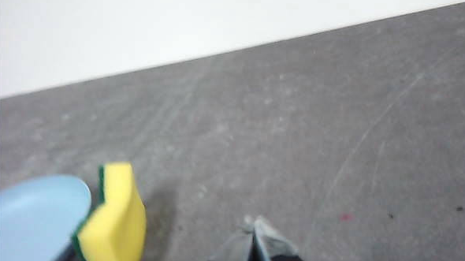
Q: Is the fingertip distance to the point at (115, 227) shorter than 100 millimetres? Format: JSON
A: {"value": false}
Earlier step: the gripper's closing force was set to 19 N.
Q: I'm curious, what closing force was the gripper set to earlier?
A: It was set to 19 N.
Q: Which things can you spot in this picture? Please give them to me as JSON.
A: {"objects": ["light blue round dish", "yellow and green sponge-like block", "grey tabletop", "blurry gripper tip"]}
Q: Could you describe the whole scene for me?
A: A scuffed grey surface fills most of the view, with a plain white area behind it. At the lower left are a pale blue dish and a yellow and green block that looks like a sponge, and a blurry gripper tip pokes in at the bottom. The rest of the surface is mostly bare, apart from a few small specks and scratches.
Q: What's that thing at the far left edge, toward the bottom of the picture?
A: It's a light blue, round dish that looks like a plate, partly cut off by the edge.
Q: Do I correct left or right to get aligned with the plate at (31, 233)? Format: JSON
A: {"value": "left"}
